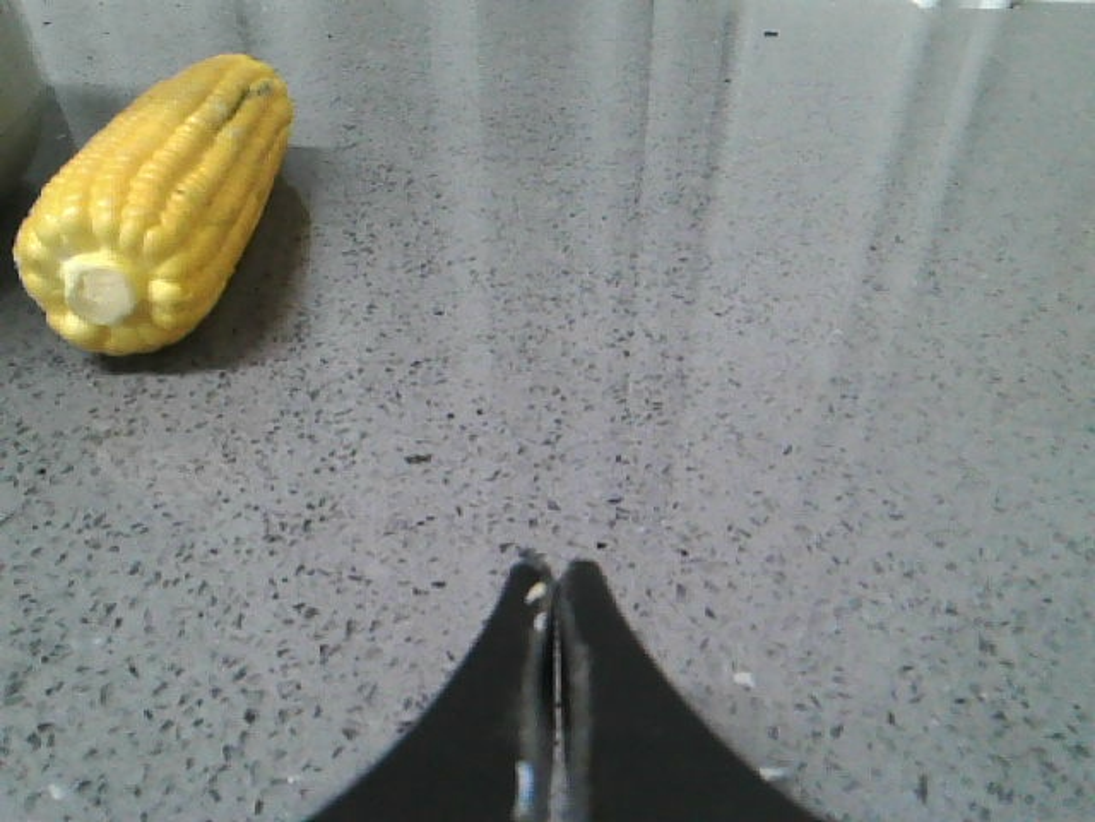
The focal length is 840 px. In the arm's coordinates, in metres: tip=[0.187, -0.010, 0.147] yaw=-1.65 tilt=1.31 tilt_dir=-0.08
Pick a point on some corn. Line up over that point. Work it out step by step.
Corn: pixel (130, 240)
Going straight down, the gripper lands at: (560, 769)
Gap right in the image: about -0.099 m
Gap up in the image: about 0.109 m
Image right, in the arm's axes = (cos(yaw), sin(yaw)) = (cos(-1.65), sin(-1.65)) = (-0.079, -0.997)
Image up, in the arm's axes = (-sin(yaw), cos(yaw)) = (0.997, -0.079)
Move = gap right * image right + gap up * image up = -0.099 * (-0.079, -0.997) + 0.109 * (0.997, -0.079) = (0.116, 0.090) m
New position = tip + move = (0.187, -0.010) + (0.116, 0.090) = (0.303, 0.080) m
Length of the move = sqrt(0.116^2 + 0.090^2) = 0.147 m
Already lined up (within 0.02 m)? 0.147 >= 0.02, so no
